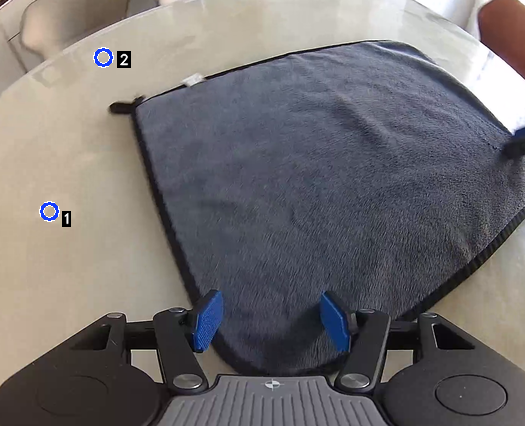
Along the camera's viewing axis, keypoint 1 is 8.3 inches out.
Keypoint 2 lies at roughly 13.0 inches from the camera.
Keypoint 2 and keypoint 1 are 10.2 inches apart.
